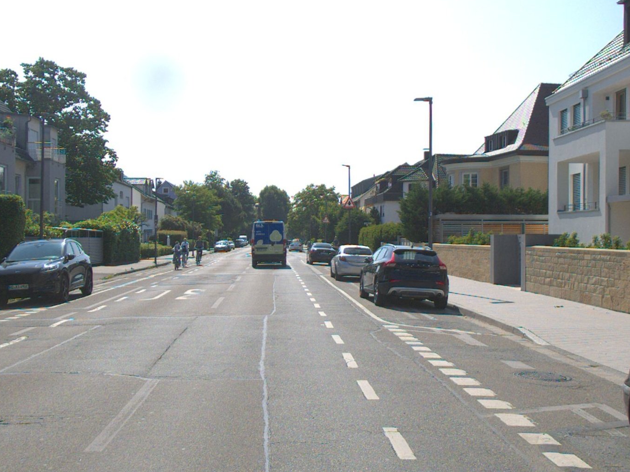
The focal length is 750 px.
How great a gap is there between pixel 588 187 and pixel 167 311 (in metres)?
22.1

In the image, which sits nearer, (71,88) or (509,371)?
(509,371)

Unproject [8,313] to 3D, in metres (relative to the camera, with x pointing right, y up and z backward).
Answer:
(-7.05, -1.71, -17.04)

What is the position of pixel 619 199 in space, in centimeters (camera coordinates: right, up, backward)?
(1051, 119, -2611)

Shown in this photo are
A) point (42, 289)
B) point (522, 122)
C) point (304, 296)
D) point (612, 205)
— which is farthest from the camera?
point (522, 122)

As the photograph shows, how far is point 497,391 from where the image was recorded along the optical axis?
26.1 ft

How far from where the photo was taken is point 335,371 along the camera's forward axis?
8.92 meters

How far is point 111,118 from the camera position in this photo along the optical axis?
59.8 m

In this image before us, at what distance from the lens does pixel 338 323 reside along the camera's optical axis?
1412cm

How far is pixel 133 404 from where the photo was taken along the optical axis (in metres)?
7.10

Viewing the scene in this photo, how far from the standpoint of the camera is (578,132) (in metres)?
29.6

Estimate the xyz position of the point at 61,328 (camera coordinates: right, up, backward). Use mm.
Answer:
(-4642, -1616, -13601)

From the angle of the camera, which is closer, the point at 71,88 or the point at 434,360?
the point at 434,360

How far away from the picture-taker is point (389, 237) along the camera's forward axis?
161ft

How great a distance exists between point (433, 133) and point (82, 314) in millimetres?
12766

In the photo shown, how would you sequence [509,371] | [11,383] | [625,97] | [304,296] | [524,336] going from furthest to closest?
[625,97], [304,296], [524,336], [509,371], [11,383]

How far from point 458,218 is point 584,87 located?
337 inches

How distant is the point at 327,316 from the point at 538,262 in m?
8.58

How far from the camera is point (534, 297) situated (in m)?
20.0

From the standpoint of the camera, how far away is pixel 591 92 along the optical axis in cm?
3195

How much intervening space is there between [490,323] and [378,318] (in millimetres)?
2339

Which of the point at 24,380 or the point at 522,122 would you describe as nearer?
the point at 24,380

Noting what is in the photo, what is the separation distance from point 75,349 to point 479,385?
5.81m
